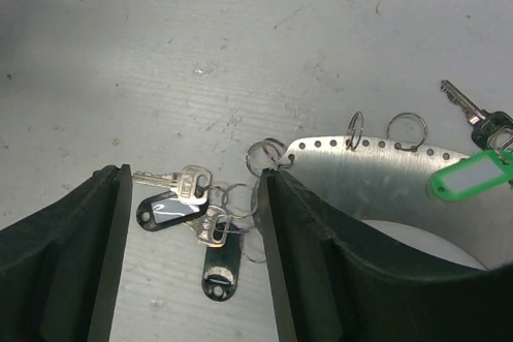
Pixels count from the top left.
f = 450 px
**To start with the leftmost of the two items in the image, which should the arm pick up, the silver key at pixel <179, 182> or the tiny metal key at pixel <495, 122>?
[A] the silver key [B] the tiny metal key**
A

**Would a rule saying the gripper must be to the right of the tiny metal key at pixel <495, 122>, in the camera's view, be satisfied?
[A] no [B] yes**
A

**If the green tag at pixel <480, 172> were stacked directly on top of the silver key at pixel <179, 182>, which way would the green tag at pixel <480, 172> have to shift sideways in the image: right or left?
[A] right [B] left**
B

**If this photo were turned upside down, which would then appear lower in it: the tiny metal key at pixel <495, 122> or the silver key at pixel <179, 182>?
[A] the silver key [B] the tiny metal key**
B

